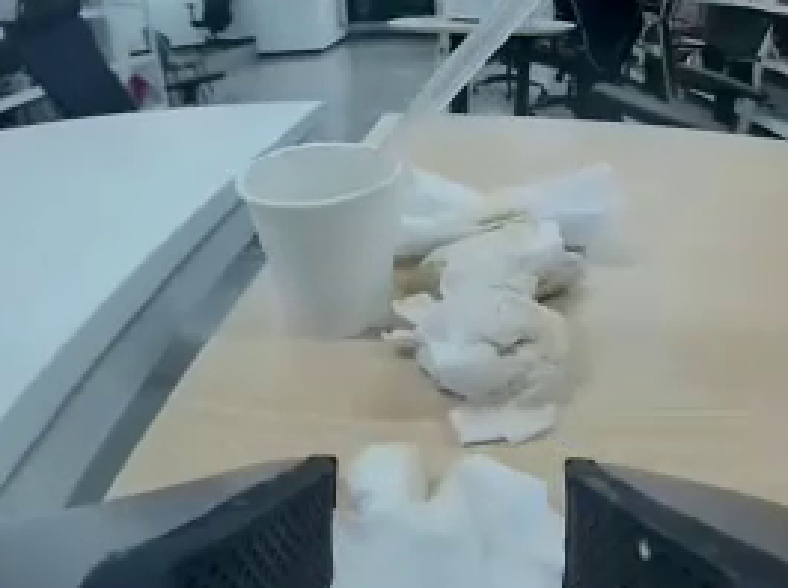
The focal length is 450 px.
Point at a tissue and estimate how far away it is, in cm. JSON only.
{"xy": [447, 583], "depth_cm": 10.7}
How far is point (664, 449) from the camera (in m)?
0.145
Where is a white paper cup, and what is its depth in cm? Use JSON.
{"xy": [346, 239], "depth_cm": 17.5}
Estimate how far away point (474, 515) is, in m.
0.121
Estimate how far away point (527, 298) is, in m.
0.175
